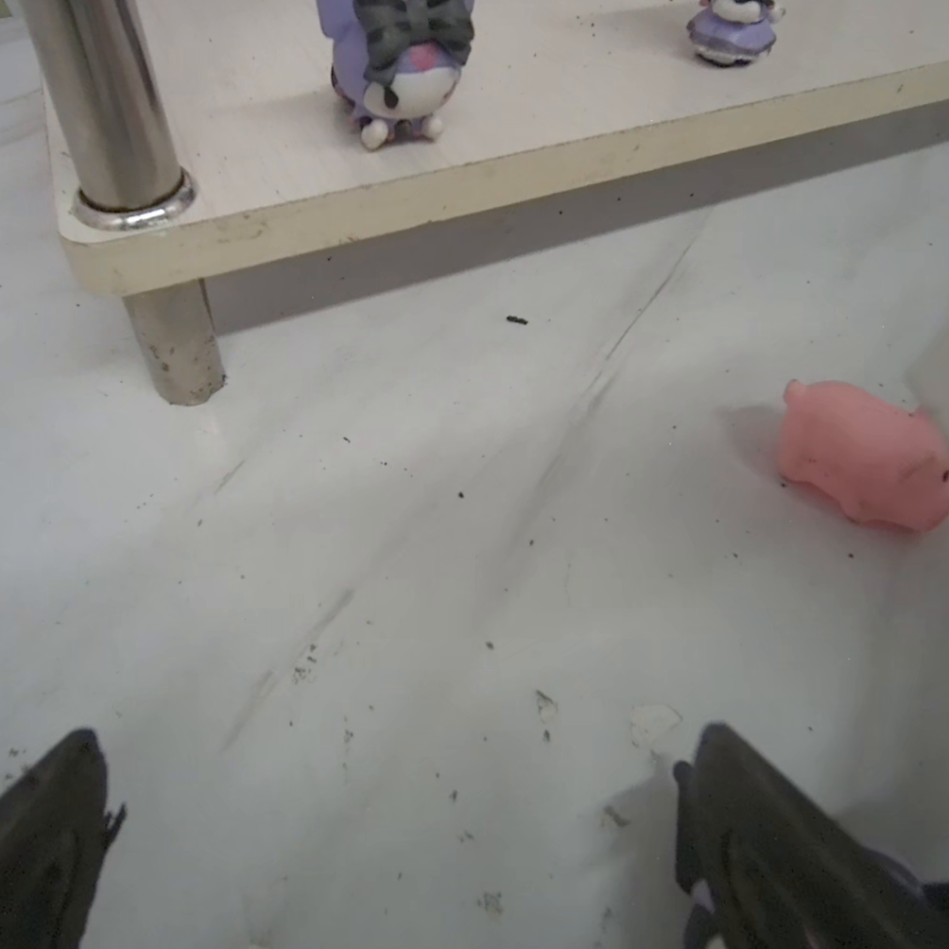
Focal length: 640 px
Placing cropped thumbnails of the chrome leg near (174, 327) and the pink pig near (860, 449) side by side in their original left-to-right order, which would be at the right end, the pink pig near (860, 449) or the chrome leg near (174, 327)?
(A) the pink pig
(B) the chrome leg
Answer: A
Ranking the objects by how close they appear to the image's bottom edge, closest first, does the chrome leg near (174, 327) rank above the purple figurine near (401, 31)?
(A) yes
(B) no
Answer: A
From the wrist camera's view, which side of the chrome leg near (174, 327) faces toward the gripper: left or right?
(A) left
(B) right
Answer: B
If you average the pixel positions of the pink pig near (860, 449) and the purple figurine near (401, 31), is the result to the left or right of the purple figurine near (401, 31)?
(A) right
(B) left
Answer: A
